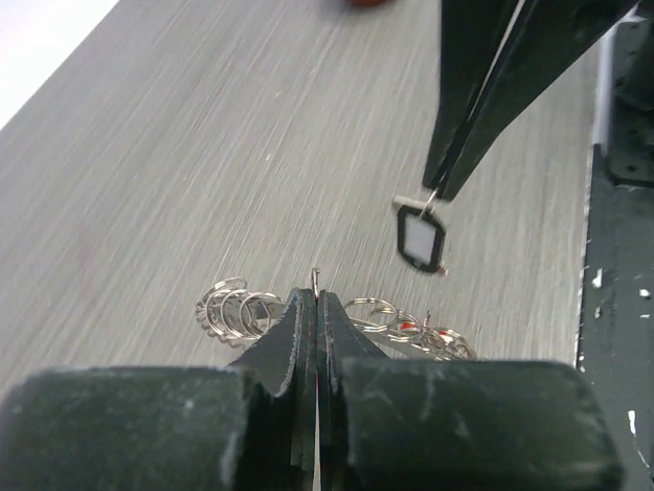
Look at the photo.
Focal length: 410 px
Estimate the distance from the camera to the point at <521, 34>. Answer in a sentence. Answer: I'd estimate 9.6 centimeters.
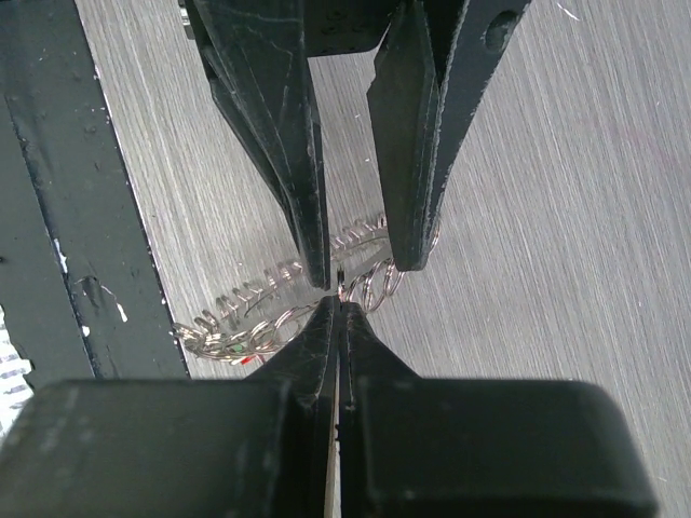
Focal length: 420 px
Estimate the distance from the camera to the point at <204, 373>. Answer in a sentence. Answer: I'd estimate 30.8 centimeters.
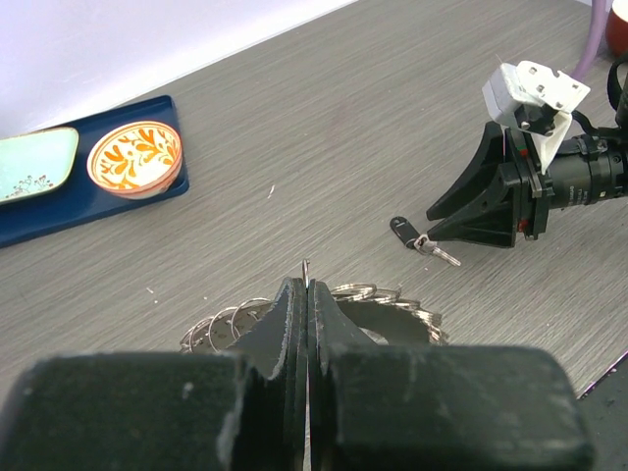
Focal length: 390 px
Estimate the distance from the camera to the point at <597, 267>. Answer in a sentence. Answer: I'd estimate 39.3 centimeters.
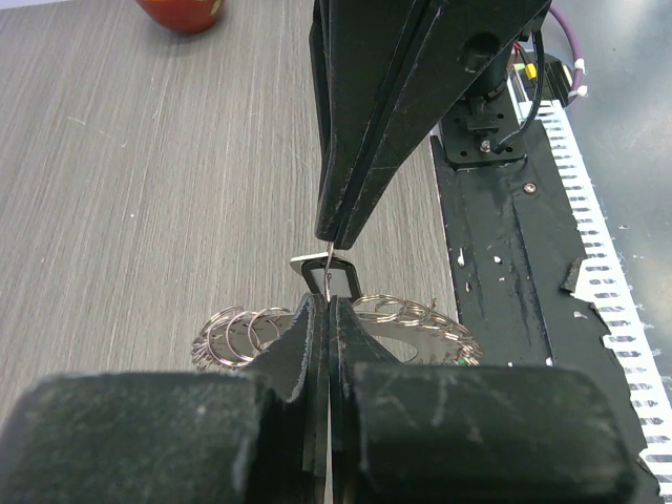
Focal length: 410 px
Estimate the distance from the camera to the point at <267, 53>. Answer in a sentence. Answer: I'd estimate 47.6 centimeters.
